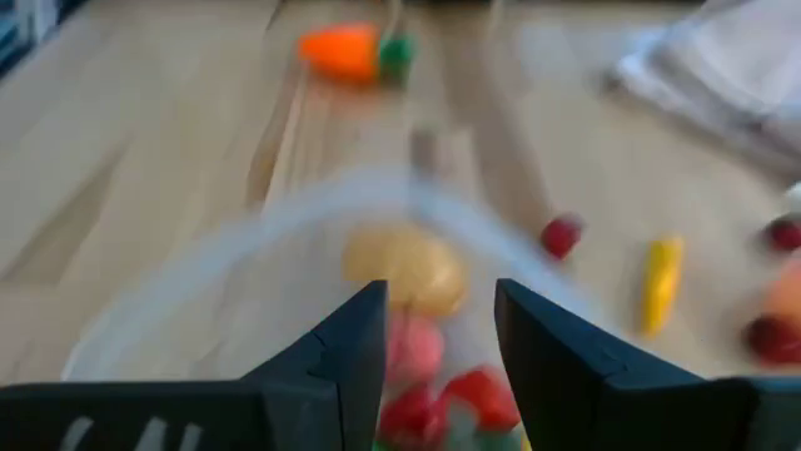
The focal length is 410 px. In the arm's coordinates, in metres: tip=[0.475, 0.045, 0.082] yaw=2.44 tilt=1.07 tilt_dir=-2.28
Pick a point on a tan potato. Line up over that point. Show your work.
Tan potato: at (396, 252)
Spot straight below the gripper: (431, 384)
Error right in the image: about -0.014 m
Error up in the image: about 0.048 m
Image right, in the arm's axes = (cos(yaw), sin(yaw)) = (cos(2.44), sin(2.44)) = (-0.764, 0.645)
Image up, in the arm's axes = (-sin(yaw), cos(yaw)) = (-0.645, -0.764)
Move = error right * image right + error up * image up = -0.014 * (-0.764, 0.645) + 0.048 * (-0.645, -0.764) = (-0.020, -0.046) m
Goal = tip + move = (0.475, 0.045) + (-0.020, -0.046) = (0.455, -0.001) m
Length of the move = sqrt((-0.020)^2 + (-0.046)^2) = 0.050 m
Lined up before the move (within 0.02 m)? 0.050 >= 0.02, so no
